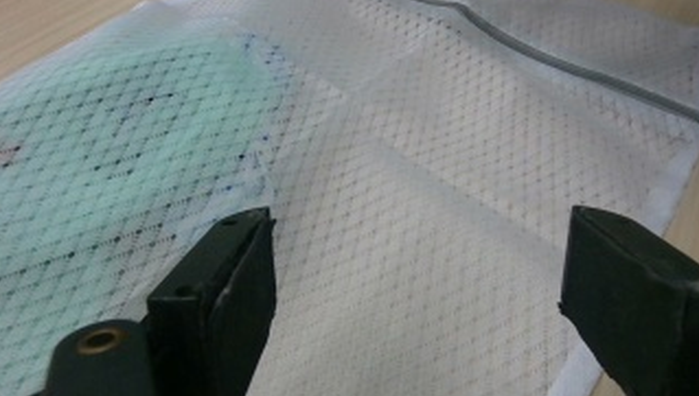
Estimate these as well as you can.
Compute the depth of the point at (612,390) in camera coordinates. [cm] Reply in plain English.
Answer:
The z-distance from the camera to the point at (612,390) is 16.0 centimeters.
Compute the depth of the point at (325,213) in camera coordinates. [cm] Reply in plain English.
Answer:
The z-distance from the camera to the point at (325,213) is 20.1 centimeters.
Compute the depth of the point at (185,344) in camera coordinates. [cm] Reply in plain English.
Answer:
The z-distance from the camera to the point at (185,344) is 6.8 centimeters.
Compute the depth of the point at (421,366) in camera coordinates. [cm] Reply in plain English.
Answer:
The z-distance from the camera to the point at (421,366) is 16.3 centimeters.
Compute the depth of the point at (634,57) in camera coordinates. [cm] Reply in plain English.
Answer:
The z-distance from the camera to the point at (634,57) is 27.2 centimeters.
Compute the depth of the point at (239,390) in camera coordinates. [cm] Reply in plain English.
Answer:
The z-distance from the camera to the point at (239,390) is 7.8 centimeters.
